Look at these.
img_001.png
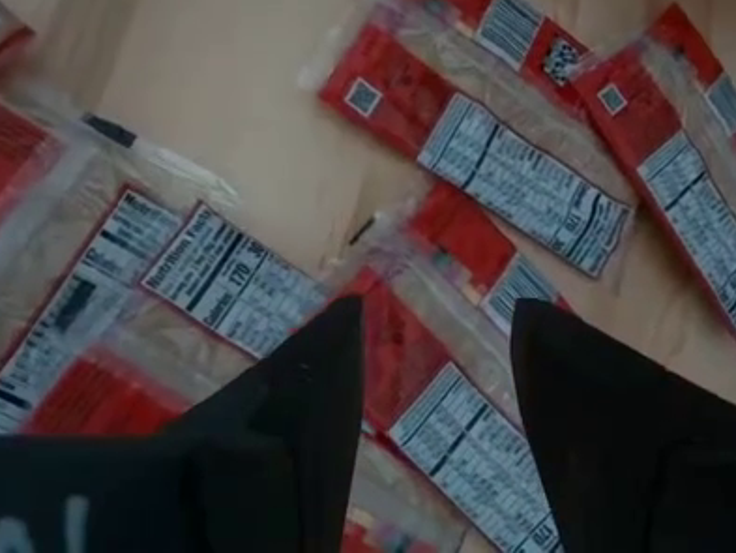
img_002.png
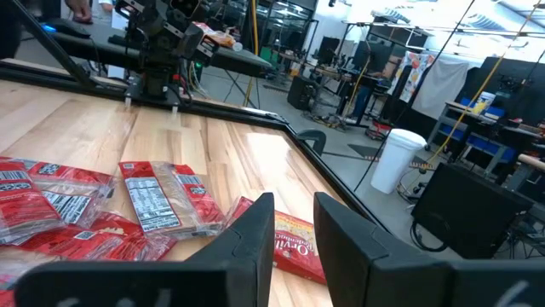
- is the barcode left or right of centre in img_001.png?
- right
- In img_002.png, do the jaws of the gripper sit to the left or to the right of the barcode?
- right
